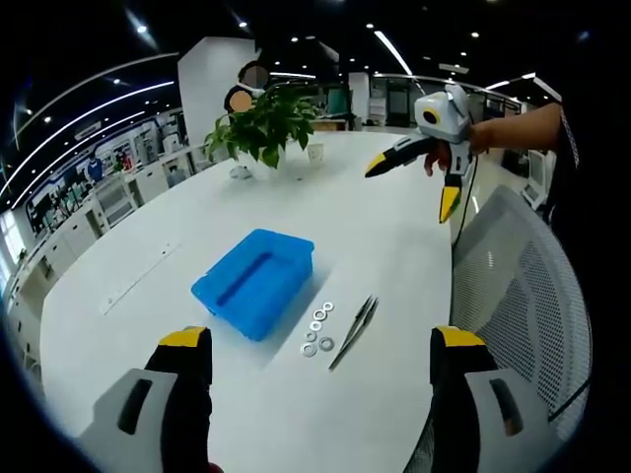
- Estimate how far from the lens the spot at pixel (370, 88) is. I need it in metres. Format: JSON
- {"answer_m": 5.081}
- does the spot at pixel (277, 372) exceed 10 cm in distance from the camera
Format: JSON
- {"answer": true}
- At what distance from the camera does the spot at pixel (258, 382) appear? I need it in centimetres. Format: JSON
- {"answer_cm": 19.4}
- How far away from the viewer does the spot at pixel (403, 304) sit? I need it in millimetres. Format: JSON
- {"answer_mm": 271}
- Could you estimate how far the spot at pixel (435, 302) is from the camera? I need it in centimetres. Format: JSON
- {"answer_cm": 26.5}
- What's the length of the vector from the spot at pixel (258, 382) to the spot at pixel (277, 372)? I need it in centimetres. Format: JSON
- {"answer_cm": 2.7}
